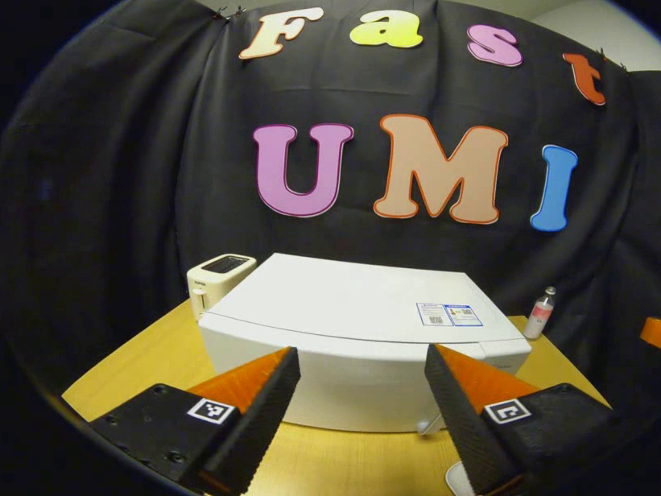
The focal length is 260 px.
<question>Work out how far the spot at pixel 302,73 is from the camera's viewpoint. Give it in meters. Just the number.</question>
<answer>0.604</answer>
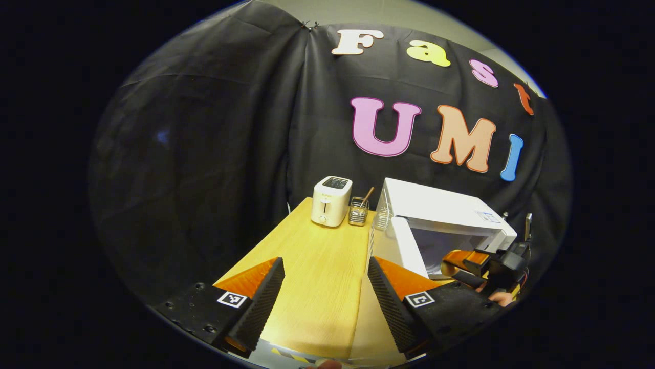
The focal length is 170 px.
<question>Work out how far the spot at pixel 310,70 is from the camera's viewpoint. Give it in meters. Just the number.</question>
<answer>0.652</answer>
